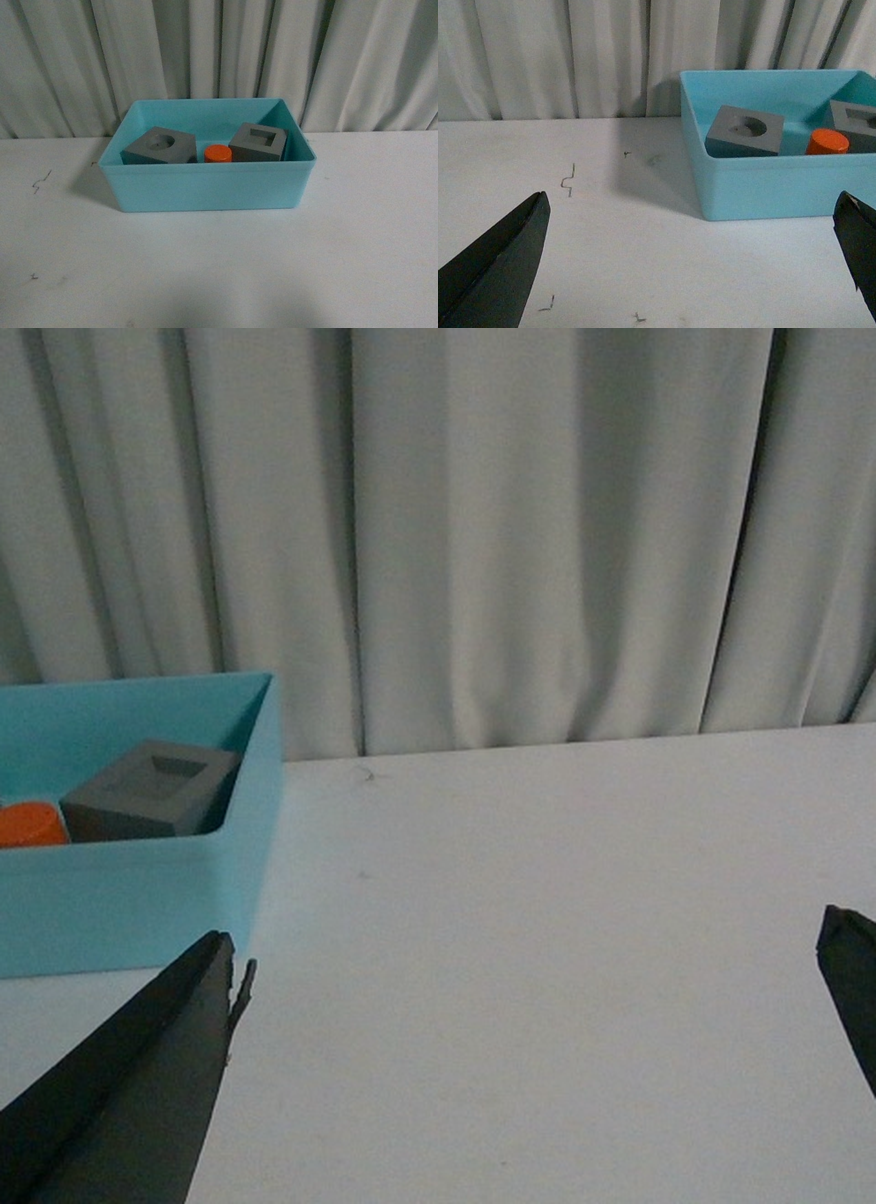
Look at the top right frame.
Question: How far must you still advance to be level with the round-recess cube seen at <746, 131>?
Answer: around 326 mm

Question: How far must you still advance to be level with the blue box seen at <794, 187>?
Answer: around 231 mm

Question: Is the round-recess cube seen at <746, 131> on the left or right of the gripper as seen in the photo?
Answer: right

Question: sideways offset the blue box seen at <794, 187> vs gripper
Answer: right: 153 mm

